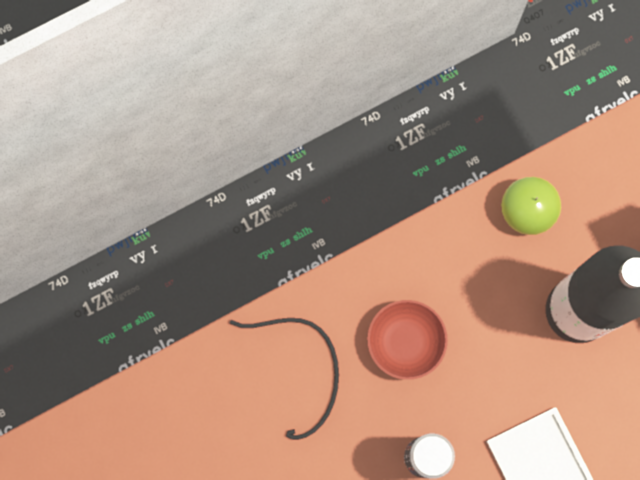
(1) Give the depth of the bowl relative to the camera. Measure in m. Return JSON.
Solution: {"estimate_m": 1.59}
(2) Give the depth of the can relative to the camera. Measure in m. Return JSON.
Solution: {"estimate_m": 1.44}
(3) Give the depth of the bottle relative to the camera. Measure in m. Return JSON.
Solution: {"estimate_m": 1.35}
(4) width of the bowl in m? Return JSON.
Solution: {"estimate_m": 0.10}
